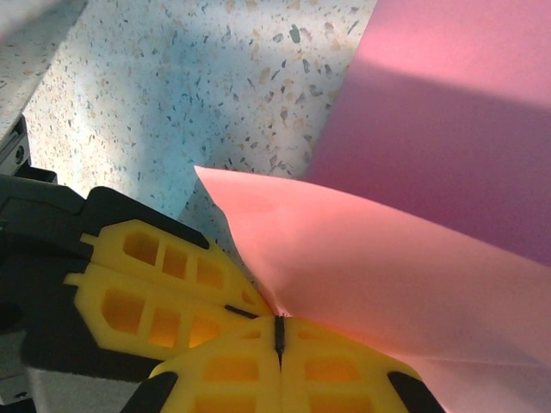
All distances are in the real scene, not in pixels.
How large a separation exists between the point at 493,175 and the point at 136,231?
9.1cm

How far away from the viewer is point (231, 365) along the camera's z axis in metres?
0.071

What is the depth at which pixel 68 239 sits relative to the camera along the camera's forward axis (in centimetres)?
8.1

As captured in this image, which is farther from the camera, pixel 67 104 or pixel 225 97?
pixel 67 104

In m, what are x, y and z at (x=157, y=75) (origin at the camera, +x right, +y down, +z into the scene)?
(-0.048, -0.054, 0.134)

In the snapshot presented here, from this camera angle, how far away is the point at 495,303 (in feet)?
0.234

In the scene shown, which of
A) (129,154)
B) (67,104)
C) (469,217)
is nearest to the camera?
(469,217)

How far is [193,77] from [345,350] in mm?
103

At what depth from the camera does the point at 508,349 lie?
72 millimetres

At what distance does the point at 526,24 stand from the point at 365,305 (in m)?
0.068

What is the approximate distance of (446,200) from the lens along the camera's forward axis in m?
0.077

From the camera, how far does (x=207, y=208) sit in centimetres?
12.8

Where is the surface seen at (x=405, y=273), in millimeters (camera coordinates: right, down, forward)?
(30, 15, 80)

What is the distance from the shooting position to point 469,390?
0.260 feet

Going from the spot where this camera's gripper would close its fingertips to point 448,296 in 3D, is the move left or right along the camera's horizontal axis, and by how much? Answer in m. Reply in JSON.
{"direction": "right", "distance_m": 0.038}

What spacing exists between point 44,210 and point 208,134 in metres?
0.058

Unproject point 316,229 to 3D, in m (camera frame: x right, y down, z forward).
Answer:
(0.010, 0.005, 0.087)

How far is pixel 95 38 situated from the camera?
15.8cm

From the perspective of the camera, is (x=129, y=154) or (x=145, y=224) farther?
(x=129, y=154)

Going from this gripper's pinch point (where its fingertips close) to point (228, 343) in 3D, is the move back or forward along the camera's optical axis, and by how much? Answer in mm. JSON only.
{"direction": "back", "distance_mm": 19}

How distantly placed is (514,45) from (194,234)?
9.6 centimetres

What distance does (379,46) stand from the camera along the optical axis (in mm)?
80

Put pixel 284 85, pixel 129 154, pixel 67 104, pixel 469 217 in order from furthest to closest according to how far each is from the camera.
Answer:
pixel 67 104
pixel 129 154
pixel 284 85
pixel 469 217

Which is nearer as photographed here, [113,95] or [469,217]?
[469,217]

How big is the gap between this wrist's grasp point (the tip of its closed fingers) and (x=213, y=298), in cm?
2.3

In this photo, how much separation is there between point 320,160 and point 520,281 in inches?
2.14

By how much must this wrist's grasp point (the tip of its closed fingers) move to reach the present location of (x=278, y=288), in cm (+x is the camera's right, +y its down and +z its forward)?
(-0.1, -1.1, 0.7)
